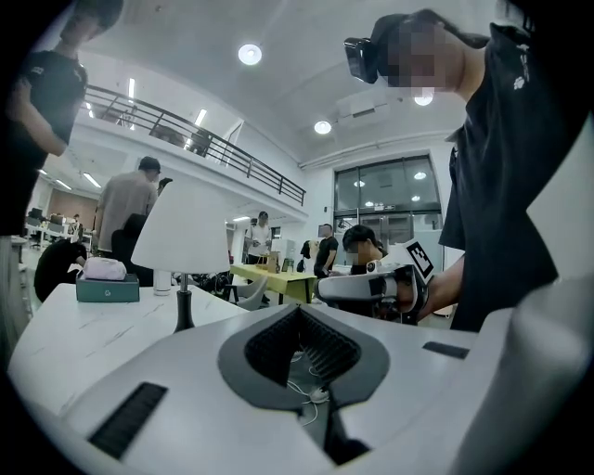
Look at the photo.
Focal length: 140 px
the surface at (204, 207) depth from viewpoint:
227 millimetres
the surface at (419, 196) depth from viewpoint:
3215 millimetres
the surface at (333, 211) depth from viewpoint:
4759 millimetres
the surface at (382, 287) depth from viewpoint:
148 millimetres
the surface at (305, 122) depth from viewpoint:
3623 millimetres
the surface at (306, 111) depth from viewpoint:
3225 millimetres
